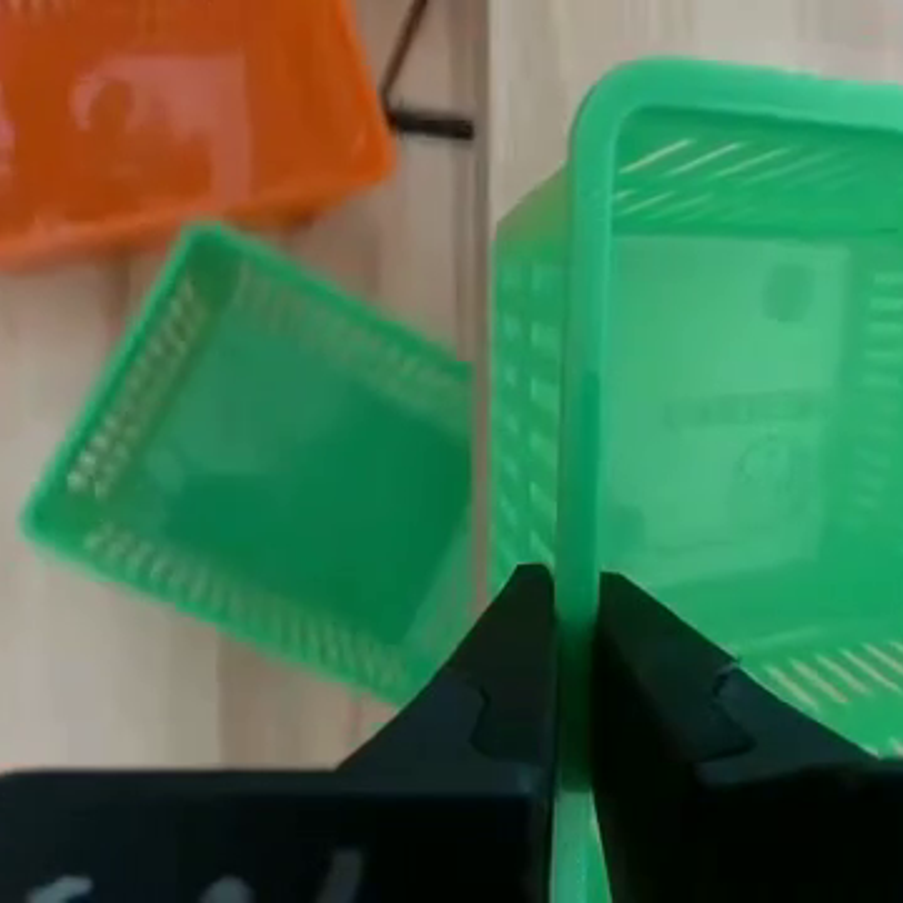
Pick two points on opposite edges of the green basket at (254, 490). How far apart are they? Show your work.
Actual size ≈ 12.4 cm
Opposite edges: (216, 623), (384, 320)
Apparent size = sqrt((384 - 216)^2 + (623 - 320)^2) = 346 px
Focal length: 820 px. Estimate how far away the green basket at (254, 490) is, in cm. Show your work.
Distance from the camera = focal length * actual size / apparent size = 820 * 12.4 / 346 = 29.4 cm
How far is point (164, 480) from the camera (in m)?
0.297
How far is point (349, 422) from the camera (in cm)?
32.0
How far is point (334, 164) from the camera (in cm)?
30.5
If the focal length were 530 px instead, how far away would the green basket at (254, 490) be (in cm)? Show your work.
Distance from the camera = focal length * actual size / apparent size = 530 * 12.4 / 346 = 19.0 cm
